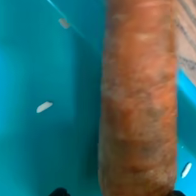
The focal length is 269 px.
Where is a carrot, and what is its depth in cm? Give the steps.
Pixel: (138, 82)
Opposite edges: (102, 95), (176, 93)
Apparent span = sqrt((176 - 102)^2 + (95 - 93)^2) = 74 px
Actual span ≈ 2.4 cm
Distance from the camera = focal length * actual span / apparent span = 269 * 2.4 / 74 = 8.7 cm
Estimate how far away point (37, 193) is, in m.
0.11
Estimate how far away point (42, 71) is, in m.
0.10
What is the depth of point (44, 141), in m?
0.10
